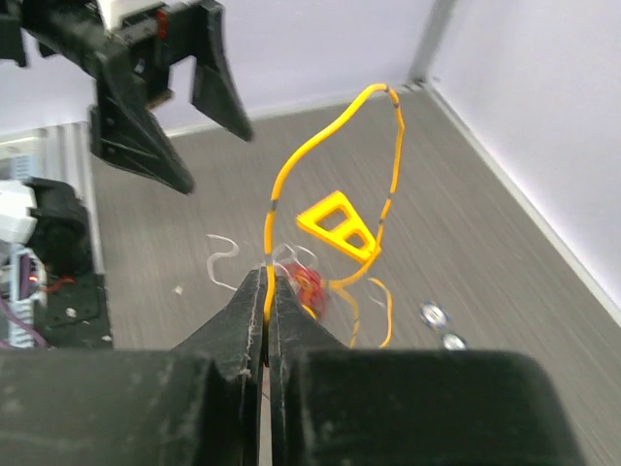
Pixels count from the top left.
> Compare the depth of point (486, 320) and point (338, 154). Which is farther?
Point (338, 154)
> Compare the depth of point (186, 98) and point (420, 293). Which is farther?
Point (186, 98)
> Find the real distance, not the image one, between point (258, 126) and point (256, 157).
8.3 cm
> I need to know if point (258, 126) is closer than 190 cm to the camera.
Yes
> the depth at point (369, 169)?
77.7 cm
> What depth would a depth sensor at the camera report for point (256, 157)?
76.4 cm
